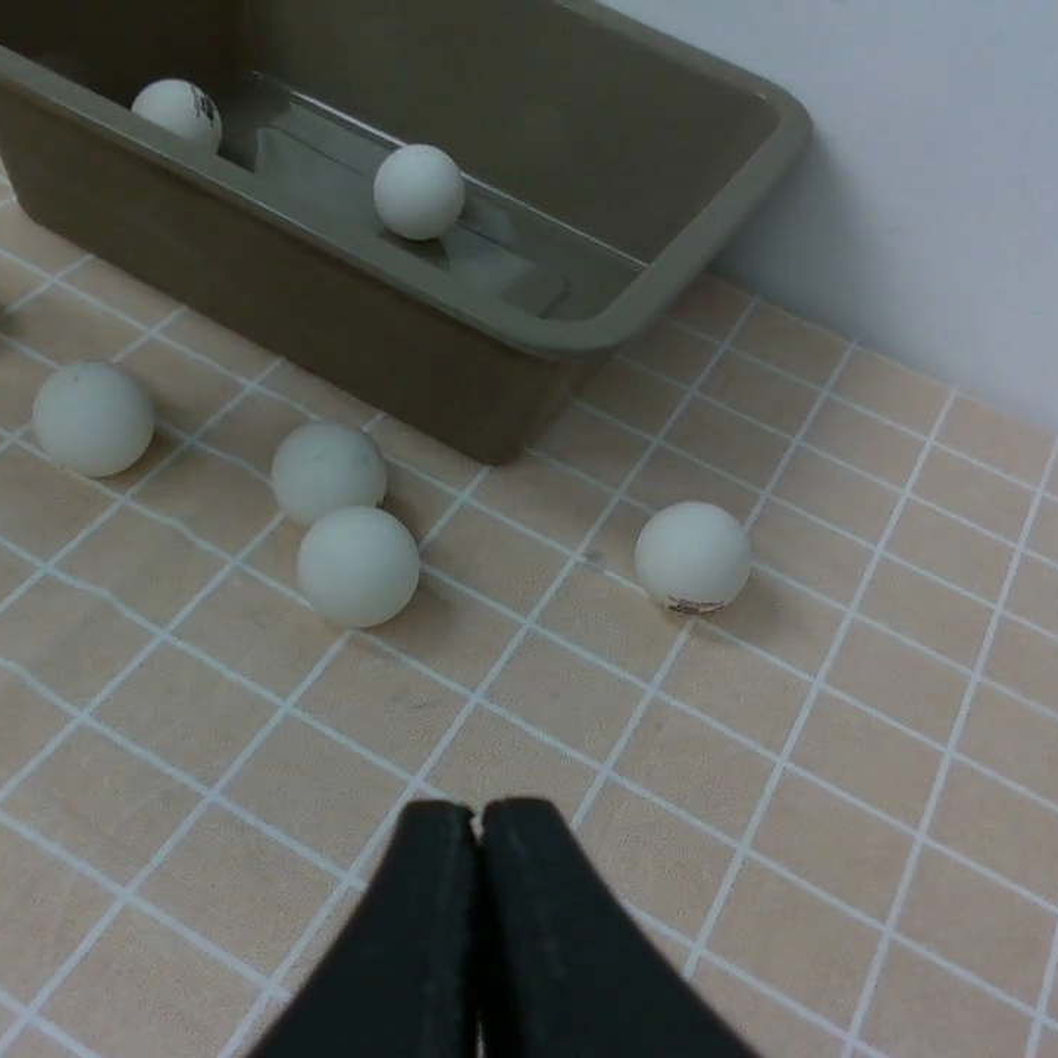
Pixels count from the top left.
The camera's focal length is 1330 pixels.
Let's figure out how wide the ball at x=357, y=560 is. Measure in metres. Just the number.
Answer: 0.039
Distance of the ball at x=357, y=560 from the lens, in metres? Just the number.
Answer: 0.421
